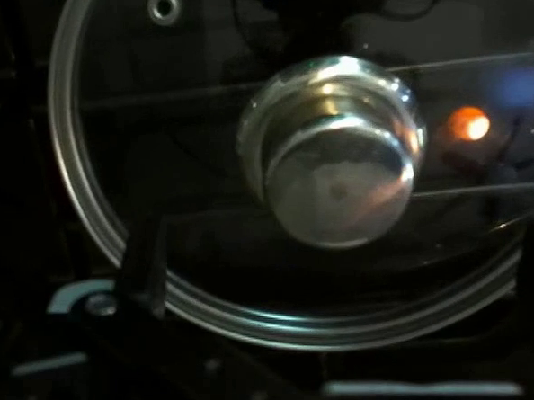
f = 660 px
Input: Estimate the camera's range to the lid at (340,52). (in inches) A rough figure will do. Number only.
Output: 9
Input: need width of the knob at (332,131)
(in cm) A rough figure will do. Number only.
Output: 6
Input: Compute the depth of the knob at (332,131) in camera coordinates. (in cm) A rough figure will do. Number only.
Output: 20
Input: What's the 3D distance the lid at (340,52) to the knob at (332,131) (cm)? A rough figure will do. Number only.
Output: 5
